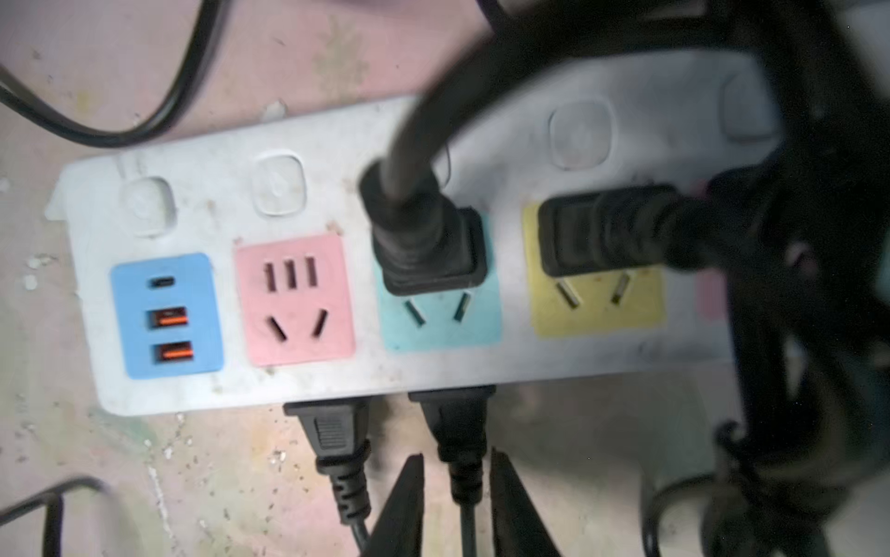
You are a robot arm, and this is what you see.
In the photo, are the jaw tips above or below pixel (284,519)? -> Above
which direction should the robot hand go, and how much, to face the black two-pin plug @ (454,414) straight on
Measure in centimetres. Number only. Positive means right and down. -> [0.2, -1.1]
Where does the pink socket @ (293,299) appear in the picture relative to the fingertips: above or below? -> Above
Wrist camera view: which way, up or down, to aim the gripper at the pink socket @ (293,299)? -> up
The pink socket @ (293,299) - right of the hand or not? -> No
